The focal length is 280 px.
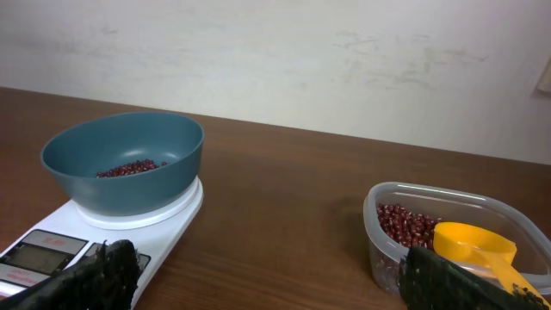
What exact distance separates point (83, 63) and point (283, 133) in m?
0.53

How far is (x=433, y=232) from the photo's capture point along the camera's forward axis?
0.29 metres

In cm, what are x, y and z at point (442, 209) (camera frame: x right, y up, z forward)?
(19.1, -6.2, 31.3)

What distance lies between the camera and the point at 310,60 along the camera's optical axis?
22.09 inches

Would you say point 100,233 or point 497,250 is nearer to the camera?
point 497,250

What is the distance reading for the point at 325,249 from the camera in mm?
326

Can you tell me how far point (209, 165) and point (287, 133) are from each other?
0.657 ft

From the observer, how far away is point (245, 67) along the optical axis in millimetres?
599

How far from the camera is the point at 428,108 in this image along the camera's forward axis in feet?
1.80

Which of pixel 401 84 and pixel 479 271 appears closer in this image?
pixel 479 271

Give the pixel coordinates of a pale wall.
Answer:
[345,59]

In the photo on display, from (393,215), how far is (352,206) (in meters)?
0.10

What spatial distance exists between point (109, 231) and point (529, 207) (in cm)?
57.3

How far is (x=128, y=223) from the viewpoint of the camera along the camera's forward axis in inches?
11.76

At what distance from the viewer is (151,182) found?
272 millimetres

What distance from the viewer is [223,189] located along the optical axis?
0.42 m

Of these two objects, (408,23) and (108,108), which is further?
(108,108)

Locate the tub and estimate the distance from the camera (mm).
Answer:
(405, 226), 296 mm

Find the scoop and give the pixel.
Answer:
(473, 244)

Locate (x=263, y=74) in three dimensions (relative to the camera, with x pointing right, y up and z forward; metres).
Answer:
(-0.021, 0.170, 0.596)

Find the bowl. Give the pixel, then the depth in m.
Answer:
[125,164], 0.383 m
